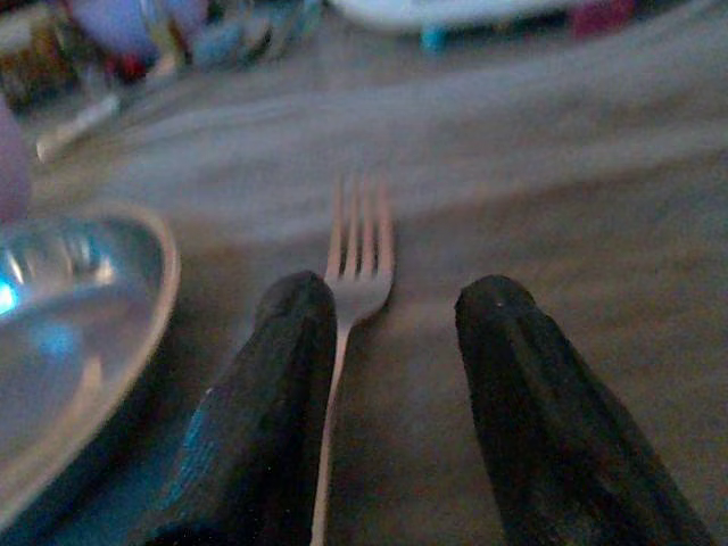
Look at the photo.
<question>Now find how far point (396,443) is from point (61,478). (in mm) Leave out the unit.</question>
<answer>68</answer>
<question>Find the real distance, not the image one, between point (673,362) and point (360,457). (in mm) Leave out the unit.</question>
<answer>68</answer>
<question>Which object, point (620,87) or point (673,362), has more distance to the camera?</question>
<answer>point (620,87)</answer>
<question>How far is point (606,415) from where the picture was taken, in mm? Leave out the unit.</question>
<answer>62</answer>
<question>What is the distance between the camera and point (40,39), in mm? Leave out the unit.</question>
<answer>394</answer>
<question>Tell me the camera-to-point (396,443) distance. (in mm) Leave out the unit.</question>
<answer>95</answer>
